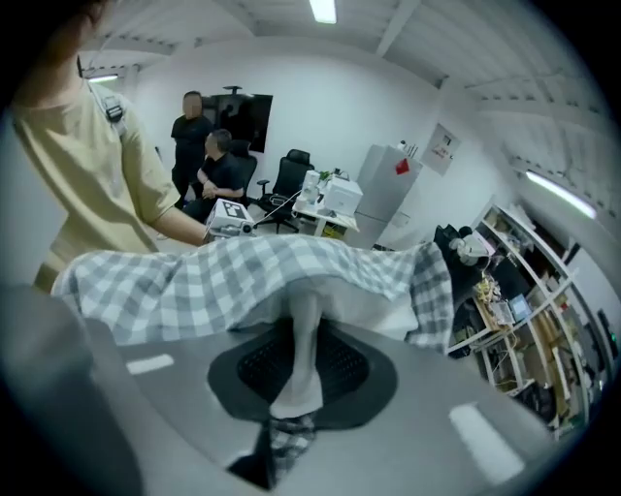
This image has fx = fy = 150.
In terms of distance to the camera, between the spot at pixel (217, 173) and the spot at pixel (332, 167) the larger belongs to the spot at pixel (332, 167).
In camera coordinates, the spot at pixel (217, 167) has a depth of 2.9 feet.
distance from the spot at pixel (332, 167) to the spot at pixel (217, 167) is roughly 4.2 feet
The camera's distance to the spot at pixel (351, 140) comes out to 4.8 feet.
Taking depth into account, the spot at pixel (352, 156) and the spot at pixel (340, 137) are 0.9 feet apart.
Relative to the camera, the spot at pixel (352, 156) sits at a depth of 5.1 feet.
From the look of it, the spot at pixel (340, 137) is 4.7 feet from the camera.
Relative to the camera, the spot at pixel (363, 134) sits at a depth of 4.6 feet.
